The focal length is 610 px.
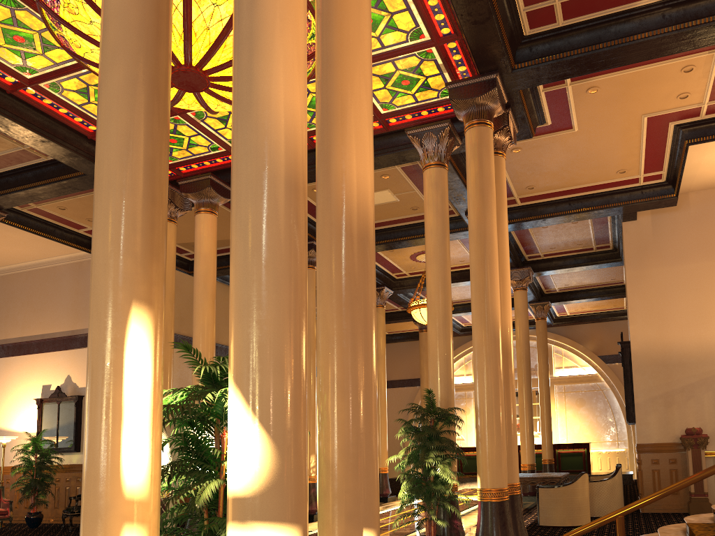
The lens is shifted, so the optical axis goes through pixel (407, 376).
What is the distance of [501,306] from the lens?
8006 millimetres

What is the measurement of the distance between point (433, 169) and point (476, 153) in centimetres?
120

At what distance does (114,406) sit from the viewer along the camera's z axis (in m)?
2.85

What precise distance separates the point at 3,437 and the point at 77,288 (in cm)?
372

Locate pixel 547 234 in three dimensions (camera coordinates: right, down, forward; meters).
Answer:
(3.22, -3.27, 13.98)

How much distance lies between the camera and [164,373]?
9.86 m

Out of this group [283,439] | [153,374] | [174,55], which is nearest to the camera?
[283,439]

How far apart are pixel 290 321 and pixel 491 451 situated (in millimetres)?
4741

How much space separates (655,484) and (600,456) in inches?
440

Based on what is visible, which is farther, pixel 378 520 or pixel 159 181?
pixel 378 520

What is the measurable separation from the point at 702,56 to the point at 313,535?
29.3ft

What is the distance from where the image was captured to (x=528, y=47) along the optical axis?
724cm

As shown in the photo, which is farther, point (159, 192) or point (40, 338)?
point (40, 338)

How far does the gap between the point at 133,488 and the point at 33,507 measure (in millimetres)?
12150

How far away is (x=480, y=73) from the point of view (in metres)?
7.36

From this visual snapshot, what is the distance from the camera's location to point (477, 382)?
7.17 m

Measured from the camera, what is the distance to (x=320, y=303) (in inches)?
137

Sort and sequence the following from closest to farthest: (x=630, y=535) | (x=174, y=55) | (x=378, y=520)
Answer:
(x=378, y=520) < (x=174, y=55) < (x=630, y=535)

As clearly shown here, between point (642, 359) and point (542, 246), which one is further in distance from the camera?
point (542, 246)

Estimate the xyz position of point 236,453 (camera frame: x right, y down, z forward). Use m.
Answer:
(-0.71, 0.33, 2.57)

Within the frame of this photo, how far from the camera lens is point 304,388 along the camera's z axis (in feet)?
8.84

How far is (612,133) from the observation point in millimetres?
9522

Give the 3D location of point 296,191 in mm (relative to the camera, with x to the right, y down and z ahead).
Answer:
(-505, -837, 2752)
